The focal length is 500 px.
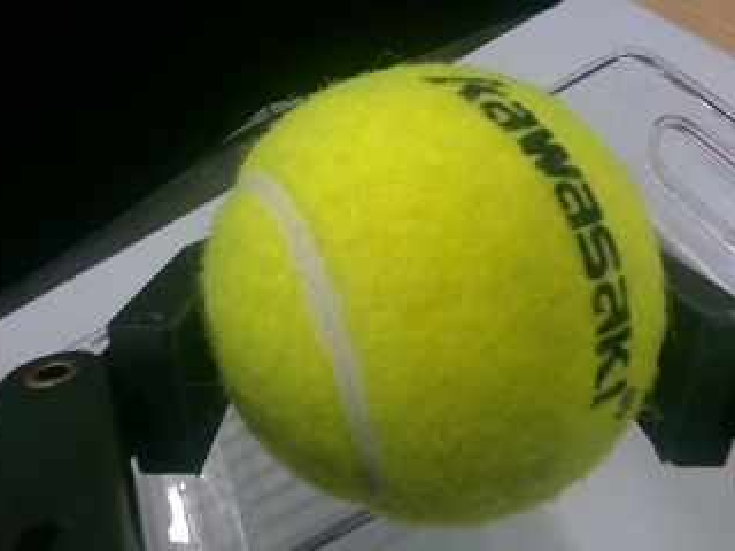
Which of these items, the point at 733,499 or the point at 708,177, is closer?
the point at 733,499

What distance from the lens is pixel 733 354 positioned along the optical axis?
0.07 m

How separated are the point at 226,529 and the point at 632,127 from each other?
23.4 centimetres

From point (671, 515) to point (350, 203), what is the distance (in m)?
0.19

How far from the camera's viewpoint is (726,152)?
0.17 meters

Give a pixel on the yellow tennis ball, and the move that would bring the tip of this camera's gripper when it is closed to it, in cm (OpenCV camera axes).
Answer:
[432, 285], offset (-0.6, -0.6, -6.9)

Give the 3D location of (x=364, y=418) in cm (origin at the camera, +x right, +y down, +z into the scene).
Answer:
(0.0, 1.3, 4.6)

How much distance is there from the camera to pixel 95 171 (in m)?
1.10

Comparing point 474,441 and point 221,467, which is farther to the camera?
point 221,467

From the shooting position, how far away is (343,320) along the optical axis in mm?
44

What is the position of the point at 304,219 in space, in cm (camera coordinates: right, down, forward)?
(-0.6, -0.5, 4.7)

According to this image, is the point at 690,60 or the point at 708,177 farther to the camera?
the point at 690,60

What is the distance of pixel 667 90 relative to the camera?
175mm

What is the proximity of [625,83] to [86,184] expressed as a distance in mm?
1193

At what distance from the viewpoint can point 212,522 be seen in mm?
209

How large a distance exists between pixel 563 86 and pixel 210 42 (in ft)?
3.11

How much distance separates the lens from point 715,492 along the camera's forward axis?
16.9 centimetres

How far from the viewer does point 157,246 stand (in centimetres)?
29.9
